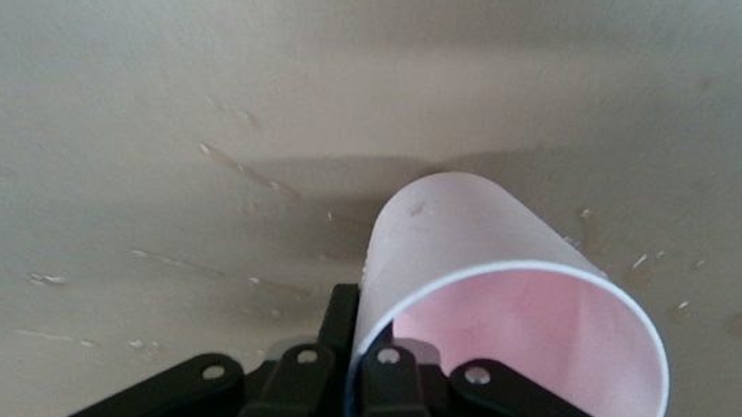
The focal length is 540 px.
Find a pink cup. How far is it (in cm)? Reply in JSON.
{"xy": [466, 269], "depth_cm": 11.8}
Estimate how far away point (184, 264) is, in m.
0.228
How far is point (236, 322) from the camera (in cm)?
23.6
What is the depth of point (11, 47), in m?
0.201
